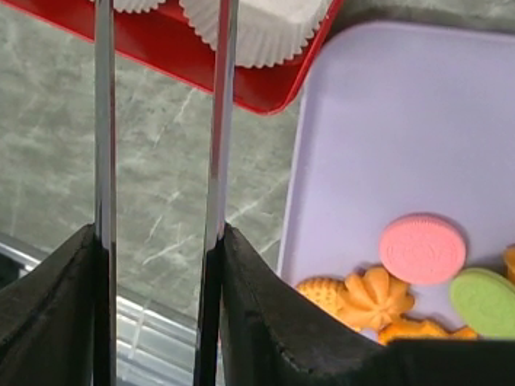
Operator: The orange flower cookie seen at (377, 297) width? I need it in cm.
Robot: 4.1
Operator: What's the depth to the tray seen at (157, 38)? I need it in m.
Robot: 0.270
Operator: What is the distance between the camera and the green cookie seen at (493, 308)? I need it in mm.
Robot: 299
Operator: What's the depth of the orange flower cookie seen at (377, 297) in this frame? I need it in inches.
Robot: 12.9
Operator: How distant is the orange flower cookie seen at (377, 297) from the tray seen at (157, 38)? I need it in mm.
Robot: 192
